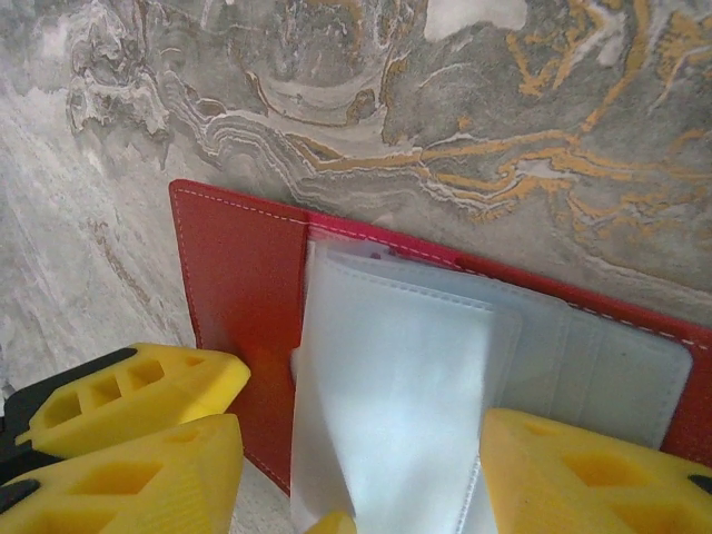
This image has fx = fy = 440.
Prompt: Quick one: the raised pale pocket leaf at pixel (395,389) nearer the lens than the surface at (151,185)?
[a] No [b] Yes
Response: [b] Yes

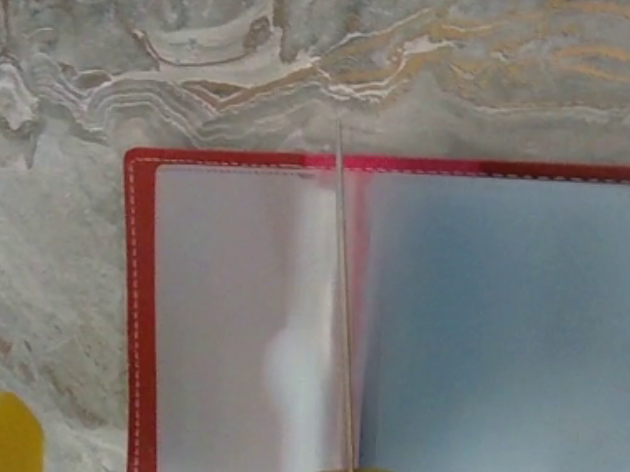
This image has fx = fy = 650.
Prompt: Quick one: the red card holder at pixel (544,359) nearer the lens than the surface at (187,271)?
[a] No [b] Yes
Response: [b] Yes

